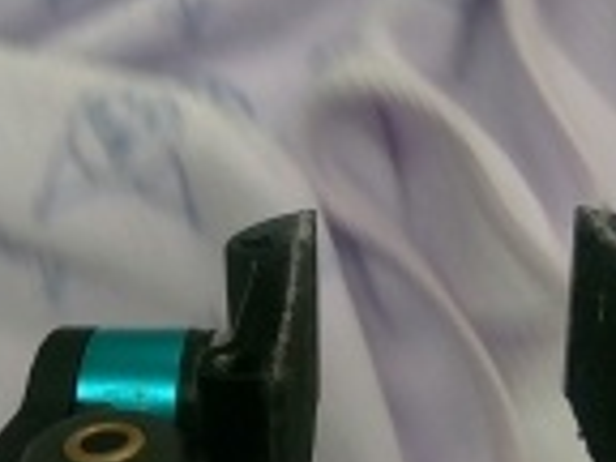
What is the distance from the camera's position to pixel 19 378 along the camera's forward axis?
0.593 ft

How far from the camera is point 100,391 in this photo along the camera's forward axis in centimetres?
7.4

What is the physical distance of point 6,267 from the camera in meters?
0.197

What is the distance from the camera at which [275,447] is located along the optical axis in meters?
0.070

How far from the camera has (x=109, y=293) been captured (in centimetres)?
17.4

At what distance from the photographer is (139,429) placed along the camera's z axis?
0.221ft

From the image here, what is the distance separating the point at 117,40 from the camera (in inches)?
7.70
